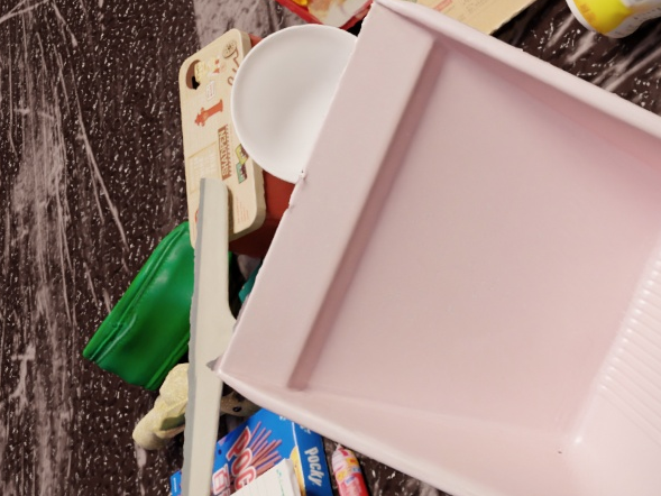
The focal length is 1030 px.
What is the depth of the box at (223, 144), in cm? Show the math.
Edge pixels: (231, 29), (250, 257)
Real span ≈ 18.6 cm
Span in pixels = √((250 − 231)² + (257 − 29)²) = 229 px
Distance from the camera = focal length × real span / span in pixels = 1030 × 18.6 / 229 = 83.7 cm
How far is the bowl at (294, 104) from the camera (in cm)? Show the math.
Edge pixels: (327, 25), (266, 172)
Real span ≈ 12.0 cm
Span in pixels = √((327 − 266)² + (172 − 25)²) = 159 px
Distance from the camera = focal length × real span / span in pixels = 1030 × 12.0 / 159 = 77.7 cm
